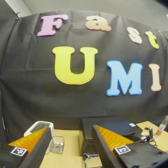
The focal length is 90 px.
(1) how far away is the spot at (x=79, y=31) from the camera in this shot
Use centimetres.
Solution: 68.5 centimetres
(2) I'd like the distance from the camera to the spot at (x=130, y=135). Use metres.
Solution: 0.391 metres
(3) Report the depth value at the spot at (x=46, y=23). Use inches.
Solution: 25.5 inches
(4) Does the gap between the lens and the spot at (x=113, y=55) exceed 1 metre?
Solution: no
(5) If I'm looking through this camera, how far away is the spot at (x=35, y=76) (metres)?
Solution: 0.637 metres
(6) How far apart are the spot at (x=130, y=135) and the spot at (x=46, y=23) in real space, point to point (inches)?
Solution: 47.0 inches
